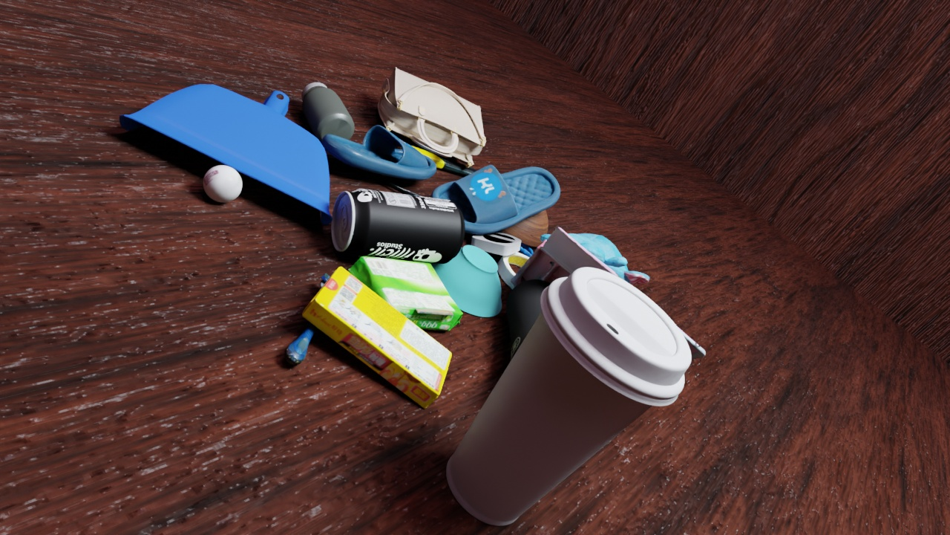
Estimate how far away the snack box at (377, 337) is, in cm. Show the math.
Edges: (319, 290), (444, 383)
Physical size parallel to the image plane ≈ 15.5 cm
Apparent size = √((444 − 319)² + (383 − 290)²) = 156 px
Focal length ≈ 680 px
Depth = focal length × physical size / apparent size = 680 × 15.5 / 156 = 67.6 cm
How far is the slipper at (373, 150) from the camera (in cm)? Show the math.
Edges: (321, 138), (436, 171)
Physical size parallel to the image plane ≈ 17.5 cm
Apparent size = √((436 − 321)² + (171 − 138)²) = 120 px
Depth = focal length × physical size / apparent size = 680 × 17.5 / 120 = 99.2 cm
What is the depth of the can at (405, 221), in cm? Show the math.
Edges: (331, 220), (464, 231)
Physical size parallel to the image plane ≈ 16.0 cm
Apparent size = √((464 − 331)² + (231 − 220)²) = 133 px
Depth = focal length × physical size / apparent size = 680 × 16.0 / 133 = 81.8 cm
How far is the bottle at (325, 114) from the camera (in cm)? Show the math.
Edges: (318, 82), (343, 138)
Physical size parallel to the image plane ≈ 9.2 cm
Apparent size = √((343 − 318)² + (138 − 82)²) = 61 px
Depth = focal length × physical size / apparent size = 680 × 9.2 / 61 = 102.6 cm
